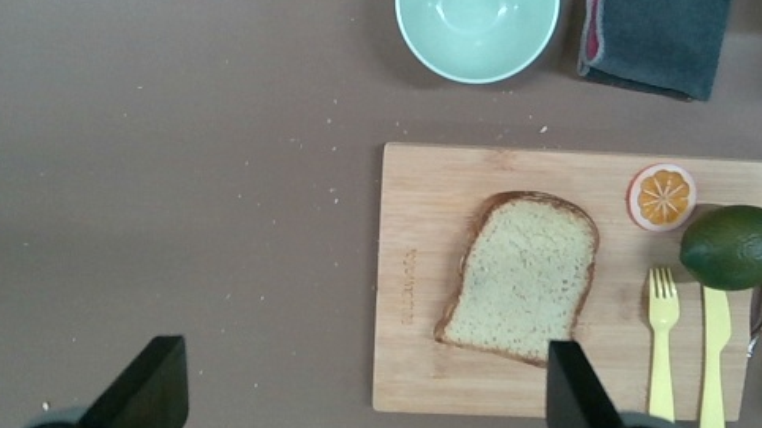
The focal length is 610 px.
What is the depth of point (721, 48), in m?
0.491
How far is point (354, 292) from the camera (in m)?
0.531
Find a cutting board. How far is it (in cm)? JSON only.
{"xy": [435, 185], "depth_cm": 50.5}
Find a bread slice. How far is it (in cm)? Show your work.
Position in the image: (527, 267)
Opposite edges: (495, 352), (555, 196)
Span in the image = √((555 - 495)² + (352 - 196)²) = 167 px
Real span ≈ 14.6 cm
Depth = focal length · real span / span in the image = 610 · 14.6 / 167 = 53.3 cm
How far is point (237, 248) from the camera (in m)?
0.523
